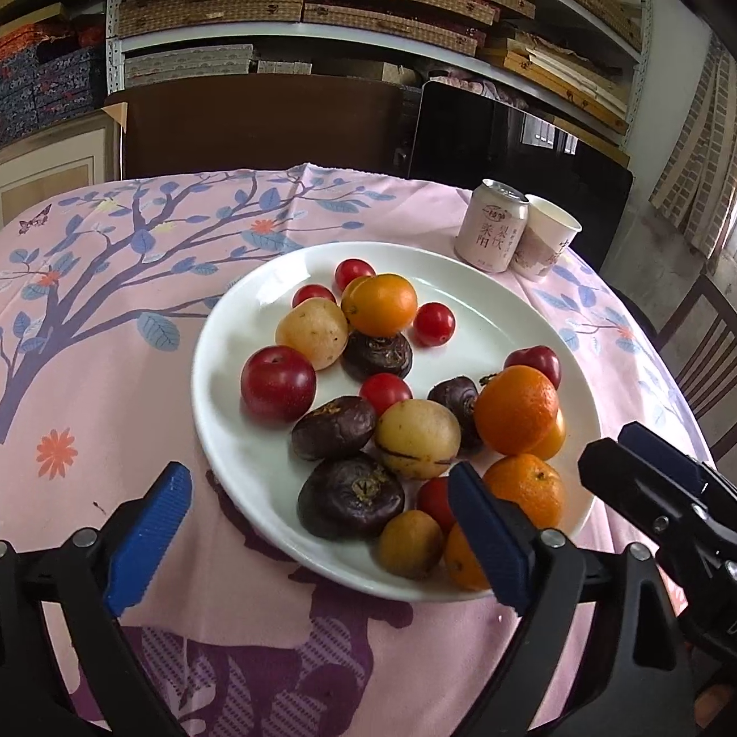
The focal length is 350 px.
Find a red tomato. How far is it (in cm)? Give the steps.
Position in the image: (435, 323)
Opposite edges: (434, 303), (434, 346)
Apparent size = 346 - 303 = 43 px
Actual size ≈ 2.9 cm
Distance = focal length × actual size / apparent size = 350 × 2.9 / 43 = 23.6 cm
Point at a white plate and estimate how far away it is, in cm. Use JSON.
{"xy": [252, 461], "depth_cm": 16.1}
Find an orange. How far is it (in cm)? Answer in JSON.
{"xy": [516, 407], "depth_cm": 13.8}
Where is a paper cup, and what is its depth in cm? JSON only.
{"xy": [551, 228], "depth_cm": 27.9}
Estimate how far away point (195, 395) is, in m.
0.156
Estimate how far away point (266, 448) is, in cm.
17.4
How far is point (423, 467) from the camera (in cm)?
14.3
